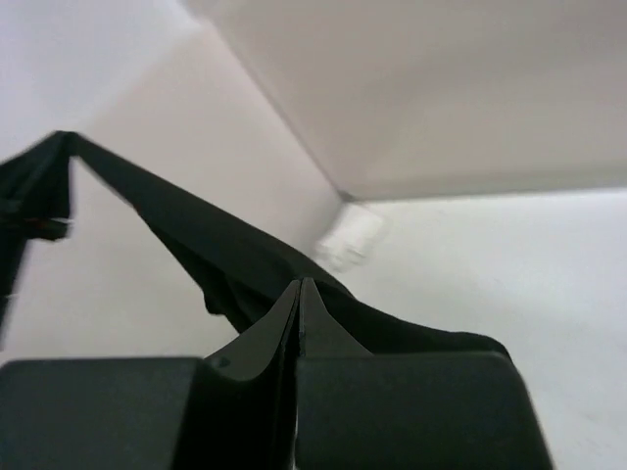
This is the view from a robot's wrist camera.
Work out how far the spot at pixel (49, 305) is from the camera's viewpoint.
25.6 in
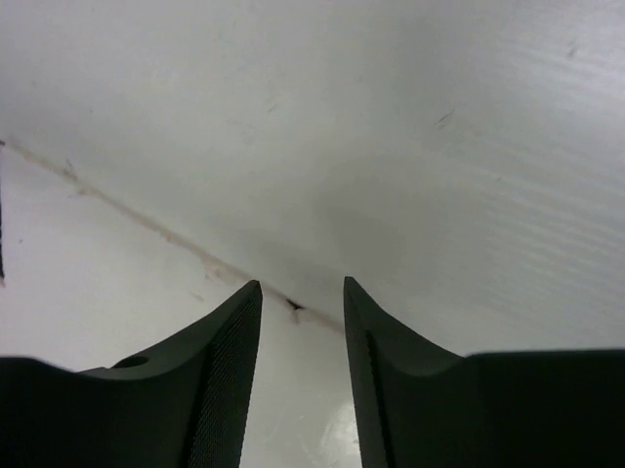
Work out how far the spot at pixel (480, 327) is from the camera's viewpoint.
7.0 in
